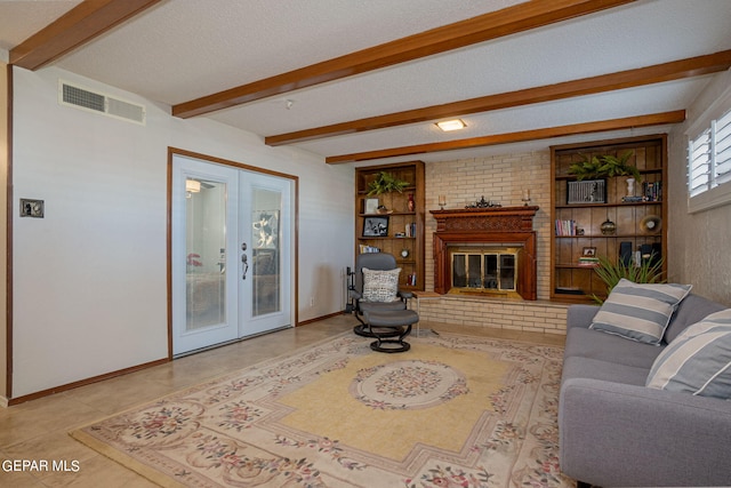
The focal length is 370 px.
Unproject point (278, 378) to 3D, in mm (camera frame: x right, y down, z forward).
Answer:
(-725, 1119, 3090)

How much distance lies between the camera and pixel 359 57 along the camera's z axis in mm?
2568

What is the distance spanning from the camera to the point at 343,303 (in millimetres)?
6086

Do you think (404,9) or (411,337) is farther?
(411,337)

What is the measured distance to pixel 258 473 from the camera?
6.01 feet

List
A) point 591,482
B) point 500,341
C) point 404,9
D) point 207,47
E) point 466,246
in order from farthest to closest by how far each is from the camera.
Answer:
1. point 466,246
2. point 500,341
3. point 207,47
4. point 404,9
5. point 591,482

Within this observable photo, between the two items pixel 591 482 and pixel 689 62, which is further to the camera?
pixel 689 62

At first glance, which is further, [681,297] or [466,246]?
[466,246]

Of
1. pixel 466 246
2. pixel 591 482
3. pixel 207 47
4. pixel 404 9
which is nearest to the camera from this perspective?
pixel 591 482

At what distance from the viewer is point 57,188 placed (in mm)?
2832

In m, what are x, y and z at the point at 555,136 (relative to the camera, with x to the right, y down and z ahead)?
(2.17, -1.23, 4.25)

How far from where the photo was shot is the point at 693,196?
3338mm

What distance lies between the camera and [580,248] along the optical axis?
202 inches

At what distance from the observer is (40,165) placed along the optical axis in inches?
108

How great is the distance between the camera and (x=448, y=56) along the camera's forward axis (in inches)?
104

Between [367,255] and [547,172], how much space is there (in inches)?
110

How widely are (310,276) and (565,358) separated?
12.0ft

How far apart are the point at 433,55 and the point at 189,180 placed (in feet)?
8.95

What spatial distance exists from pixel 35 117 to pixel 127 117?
2.15 feet

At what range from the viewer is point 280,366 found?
3.41 m

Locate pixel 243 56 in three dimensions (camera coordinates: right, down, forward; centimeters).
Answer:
(-86, -133, 264)

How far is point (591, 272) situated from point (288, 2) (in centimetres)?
492

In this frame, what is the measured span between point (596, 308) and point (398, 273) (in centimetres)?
227
